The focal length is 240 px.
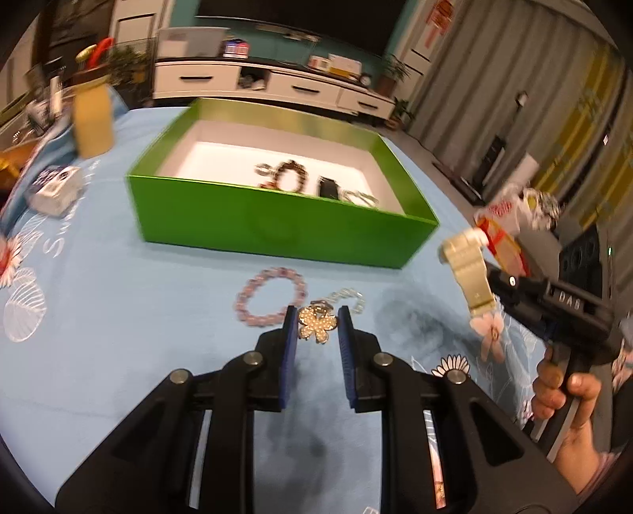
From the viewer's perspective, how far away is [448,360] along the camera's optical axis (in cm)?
20.0

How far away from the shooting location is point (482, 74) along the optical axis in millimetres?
1452

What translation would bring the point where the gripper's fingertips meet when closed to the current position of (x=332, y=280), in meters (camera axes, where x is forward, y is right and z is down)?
(0.094, 0.016, -0.007)

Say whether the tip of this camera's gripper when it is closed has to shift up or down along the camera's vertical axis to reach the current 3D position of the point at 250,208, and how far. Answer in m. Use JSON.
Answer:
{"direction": "up", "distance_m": 0.066}

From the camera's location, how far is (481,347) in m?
0.224

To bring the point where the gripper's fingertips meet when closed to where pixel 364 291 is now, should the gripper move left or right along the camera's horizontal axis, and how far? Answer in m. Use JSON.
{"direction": "right", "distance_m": 0.046}

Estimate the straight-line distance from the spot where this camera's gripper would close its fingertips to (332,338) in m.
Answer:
0.066

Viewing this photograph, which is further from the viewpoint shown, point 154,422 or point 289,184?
point 289,184

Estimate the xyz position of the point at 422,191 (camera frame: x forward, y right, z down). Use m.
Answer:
(0.428, 0.205, -0.114)

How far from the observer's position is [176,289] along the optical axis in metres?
0.168

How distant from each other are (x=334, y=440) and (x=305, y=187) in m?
0.277

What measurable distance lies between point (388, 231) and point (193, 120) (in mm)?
280

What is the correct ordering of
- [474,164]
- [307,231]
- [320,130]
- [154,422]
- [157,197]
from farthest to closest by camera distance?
[474,164] → [320,130] → [307,231] → [157,197] → [154,422]

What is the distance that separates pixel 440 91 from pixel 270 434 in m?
2.926

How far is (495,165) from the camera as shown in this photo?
154.6cm

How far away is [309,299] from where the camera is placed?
0.667 feet

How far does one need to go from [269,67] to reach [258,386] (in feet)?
6.149

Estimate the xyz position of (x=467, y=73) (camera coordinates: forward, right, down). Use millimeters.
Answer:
(1587, 1525, -1785)

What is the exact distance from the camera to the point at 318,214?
0.185 m

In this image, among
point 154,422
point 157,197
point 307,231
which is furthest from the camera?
point 307,231

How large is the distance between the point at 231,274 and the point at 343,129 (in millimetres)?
263

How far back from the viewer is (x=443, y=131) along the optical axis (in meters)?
2.077

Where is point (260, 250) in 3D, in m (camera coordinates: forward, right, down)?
(0.210, -0.049, 0.000)

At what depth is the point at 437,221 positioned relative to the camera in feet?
0.699

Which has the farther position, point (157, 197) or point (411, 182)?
point (411, 182)

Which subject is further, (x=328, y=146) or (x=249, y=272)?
(x=328, y=146)

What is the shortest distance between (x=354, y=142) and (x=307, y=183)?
0.354ft
